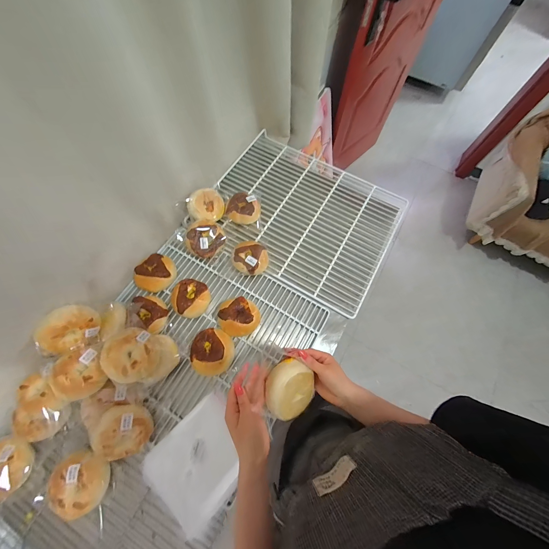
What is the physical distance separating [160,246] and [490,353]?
5.811 feet

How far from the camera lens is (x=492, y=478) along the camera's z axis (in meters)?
0.209

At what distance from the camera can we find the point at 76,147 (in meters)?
0.417

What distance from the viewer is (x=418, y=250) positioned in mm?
1639

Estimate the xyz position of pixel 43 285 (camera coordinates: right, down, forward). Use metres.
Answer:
(-0.445, 0.021, 0.455)

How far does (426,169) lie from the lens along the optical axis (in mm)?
1718

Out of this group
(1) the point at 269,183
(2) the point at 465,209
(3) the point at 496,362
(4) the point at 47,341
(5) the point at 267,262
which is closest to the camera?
(4) the point at 47,341

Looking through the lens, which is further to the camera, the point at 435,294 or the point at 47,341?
the point at 435,294

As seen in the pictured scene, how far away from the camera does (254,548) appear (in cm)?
29.3

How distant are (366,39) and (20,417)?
1.545 meters

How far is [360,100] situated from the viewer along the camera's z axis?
4.061ft

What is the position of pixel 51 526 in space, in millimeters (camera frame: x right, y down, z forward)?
(-440, 497, 467)

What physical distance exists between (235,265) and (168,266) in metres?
0.178

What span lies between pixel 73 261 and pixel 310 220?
0.615 metres

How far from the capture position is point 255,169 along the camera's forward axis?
83.1cm

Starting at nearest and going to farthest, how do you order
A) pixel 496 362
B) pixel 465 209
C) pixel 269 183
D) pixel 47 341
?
1. pixel 47 341
2. pixel 269 183
3. pixel 496 362
4. pixel 465 209

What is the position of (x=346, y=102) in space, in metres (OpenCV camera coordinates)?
(0.362, -0.870, 1.198)

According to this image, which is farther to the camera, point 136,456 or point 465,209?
point 465,209

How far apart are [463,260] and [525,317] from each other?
1.416 feet

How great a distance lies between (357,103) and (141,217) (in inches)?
49.74

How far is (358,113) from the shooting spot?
133.1cm

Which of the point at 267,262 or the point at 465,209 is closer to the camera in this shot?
the point at 267,262

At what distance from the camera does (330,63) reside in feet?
3.572
